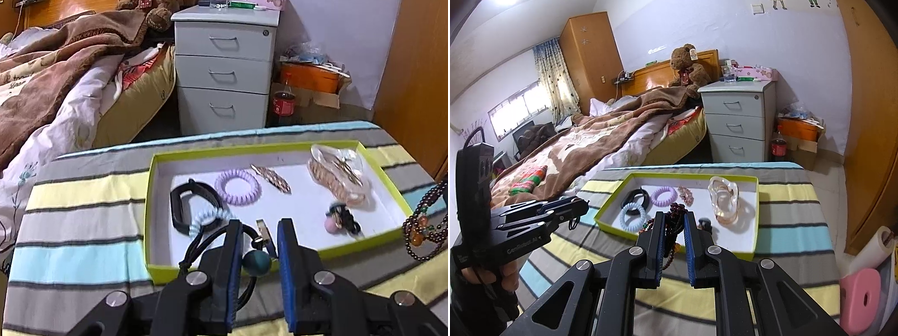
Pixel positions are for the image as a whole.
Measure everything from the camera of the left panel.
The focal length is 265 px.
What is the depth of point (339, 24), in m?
1.225
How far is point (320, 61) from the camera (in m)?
1.267
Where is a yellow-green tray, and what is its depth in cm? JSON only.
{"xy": [365, 244], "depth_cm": 24.3}
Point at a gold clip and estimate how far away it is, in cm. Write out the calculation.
Position in the image: (272, 179)
Edges: (256, 166), (290, 191)
Size in the image = sqrt((290 - 256)^2 + (191 - 166)^2) = 42 px
Real size ≈ 5.4 cm
Distance from the camera = focal length * real size / size in the image = 265 * 5.4 / 42 = 34.1 cm
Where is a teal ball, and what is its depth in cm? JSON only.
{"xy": [256, 261], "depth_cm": 11.2}
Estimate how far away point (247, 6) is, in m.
1.032
